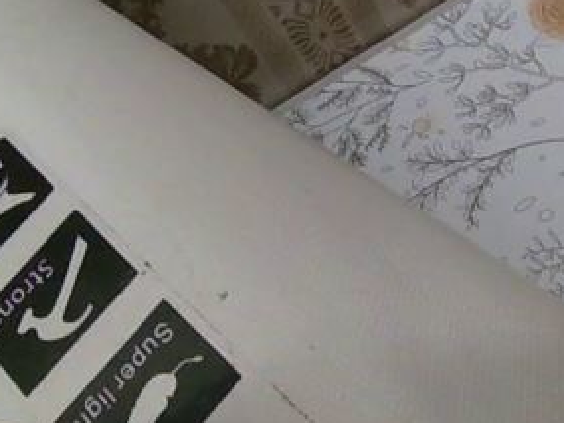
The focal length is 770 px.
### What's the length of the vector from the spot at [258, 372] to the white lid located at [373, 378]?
approx 0.017 metres

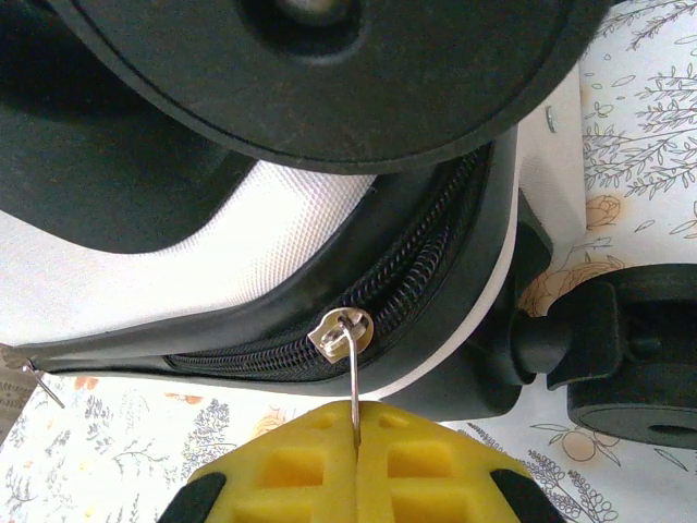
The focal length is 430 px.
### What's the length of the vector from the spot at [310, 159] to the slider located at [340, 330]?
approx 0.040 metres

